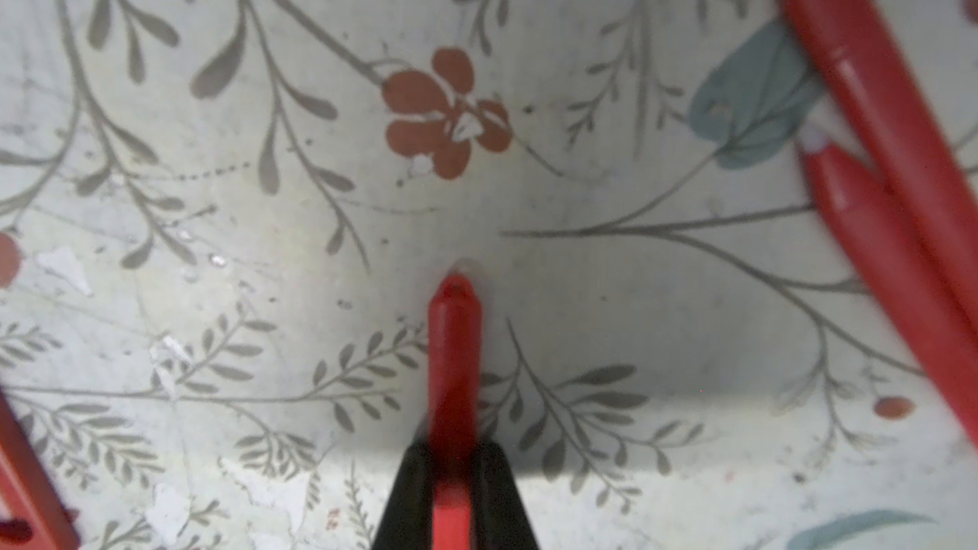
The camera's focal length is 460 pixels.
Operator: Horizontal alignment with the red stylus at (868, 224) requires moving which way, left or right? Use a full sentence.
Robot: From the hand's current position, the red stylus at (868, 224) is to the right.
